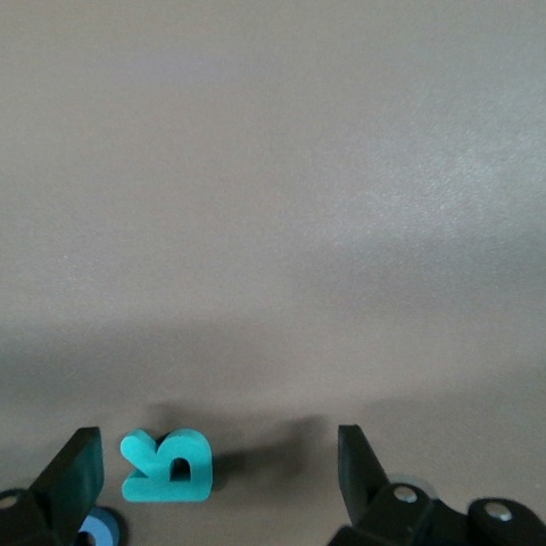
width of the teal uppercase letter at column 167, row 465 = 0.030 m
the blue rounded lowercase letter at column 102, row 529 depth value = 0.168 m
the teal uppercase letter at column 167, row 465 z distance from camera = 0.166 m
